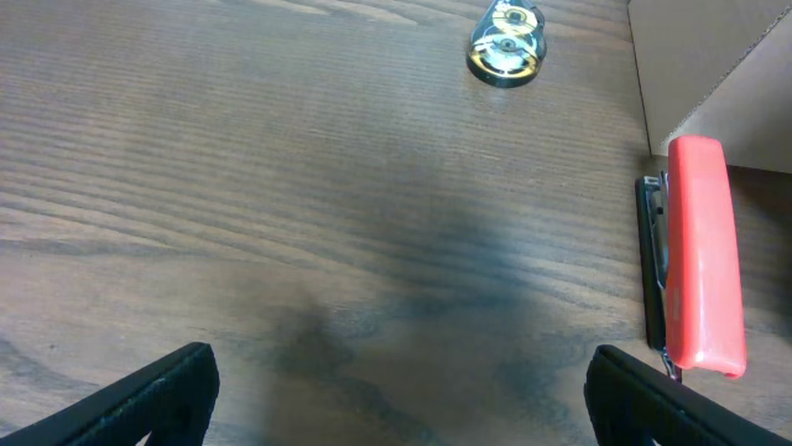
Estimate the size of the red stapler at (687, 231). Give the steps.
Actual size ~ 9.7 cm
Edge pixels: (680, 138), (698, 367)
Size in pixels = sqrt((698 - 680)**2 + (367 - 138)**2) = 230 px
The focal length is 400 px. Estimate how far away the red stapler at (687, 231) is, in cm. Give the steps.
Distance = focal length * actual size / size in pixels = 400 * 9.7 / 230 = 16.9 cm
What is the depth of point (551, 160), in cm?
21.9
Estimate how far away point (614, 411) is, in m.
0.08
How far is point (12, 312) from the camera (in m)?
0.18
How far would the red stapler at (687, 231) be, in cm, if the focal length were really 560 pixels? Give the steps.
Distance = focal length * actual size / size in pixels = 560 * 9.7 / 230 = 23.6 cm
